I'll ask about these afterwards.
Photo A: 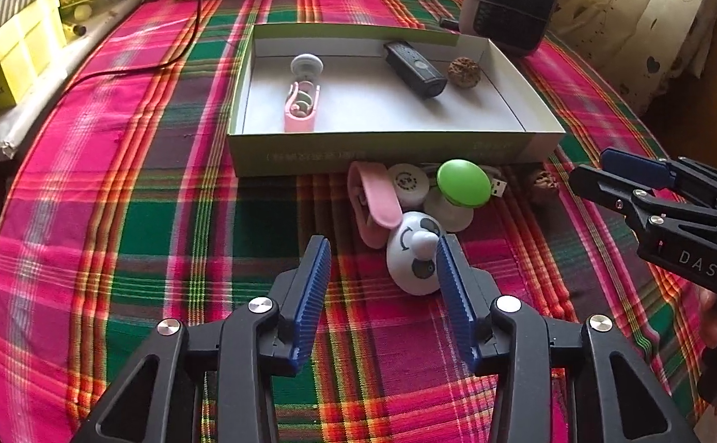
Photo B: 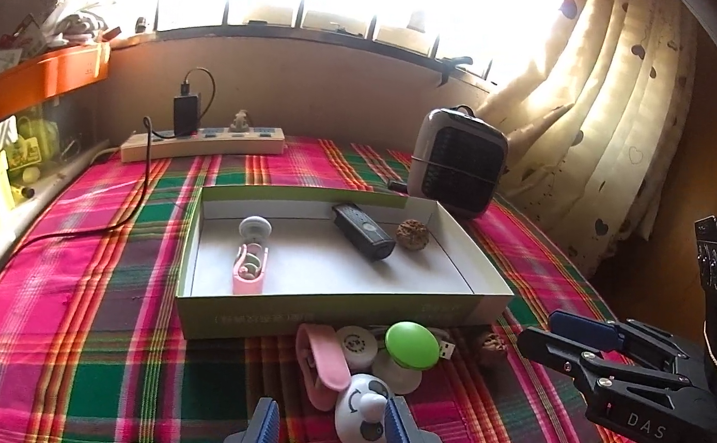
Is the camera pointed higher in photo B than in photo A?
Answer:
yes
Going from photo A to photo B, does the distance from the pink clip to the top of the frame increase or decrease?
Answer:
increase
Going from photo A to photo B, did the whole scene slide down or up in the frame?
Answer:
down
